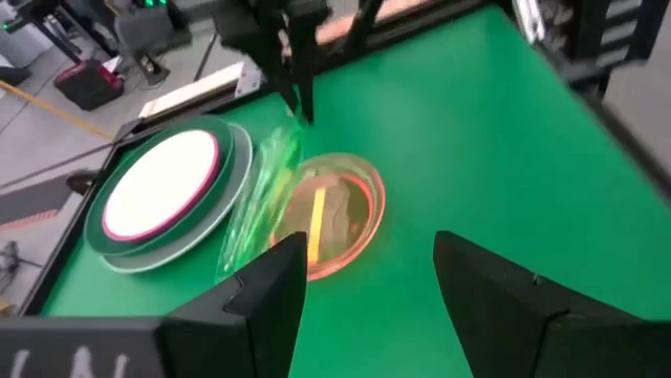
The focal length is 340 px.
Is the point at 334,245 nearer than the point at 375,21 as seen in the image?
Yes

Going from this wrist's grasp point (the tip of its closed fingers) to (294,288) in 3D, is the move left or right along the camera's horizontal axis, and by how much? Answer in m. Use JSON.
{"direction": "left", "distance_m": 0.022}

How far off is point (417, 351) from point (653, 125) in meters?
0.284

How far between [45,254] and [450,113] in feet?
9.173

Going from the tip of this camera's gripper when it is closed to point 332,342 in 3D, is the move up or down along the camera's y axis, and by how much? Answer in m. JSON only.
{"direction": "down", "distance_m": 0.105}

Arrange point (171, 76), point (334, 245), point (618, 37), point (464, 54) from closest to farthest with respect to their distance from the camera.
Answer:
point (334, 245) → point (464, 54) → point (618, 37) → point (171, 76)

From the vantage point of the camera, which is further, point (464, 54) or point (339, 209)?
point (464, 54)

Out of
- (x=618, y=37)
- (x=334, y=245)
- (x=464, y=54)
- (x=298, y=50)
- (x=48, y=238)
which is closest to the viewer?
(x=298, y=50)

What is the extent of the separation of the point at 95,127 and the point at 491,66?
384.6cm

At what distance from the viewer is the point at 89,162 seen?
2832 mm

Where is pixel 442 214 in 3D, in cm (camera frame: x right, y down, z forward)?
(9.7, 2.0, 31.4)

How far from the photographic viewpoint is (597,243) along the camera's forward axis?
0.247m

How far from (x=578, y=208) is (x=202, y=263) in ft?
1.249

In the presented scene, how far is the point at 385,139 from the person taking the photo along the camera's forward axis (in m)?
0.404

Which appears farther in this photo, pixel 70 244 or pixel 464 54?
pixel 70 244

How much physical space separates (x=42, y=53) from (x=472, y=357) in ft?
19.545

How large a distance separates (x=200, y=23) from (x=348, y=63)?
1.182ft

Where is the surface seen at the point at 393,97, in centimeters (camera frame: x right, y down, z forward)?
(7.3, -12.5, 44.6)

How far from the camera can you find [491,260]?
0.082m

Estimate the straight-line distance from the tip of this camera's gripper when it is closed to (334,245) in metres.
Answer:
0.234

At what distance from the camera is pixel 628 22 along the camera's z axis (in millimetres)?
483

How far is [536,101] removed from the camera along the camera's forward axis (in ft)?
1.144

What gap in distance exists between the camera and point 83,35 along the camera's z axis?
359.3 cm

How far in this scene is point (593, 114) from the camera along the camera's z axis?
1.024ft

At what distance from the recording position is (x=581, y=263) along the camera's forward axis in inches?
9.58

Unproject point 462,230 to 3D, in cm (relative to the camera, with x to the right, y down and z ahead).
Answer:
(10.9, 3.3, 29.6)

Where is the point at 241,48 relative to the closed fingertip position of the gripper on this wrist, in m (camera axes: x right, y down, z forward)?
(-0.070, -0.108, 0.099)
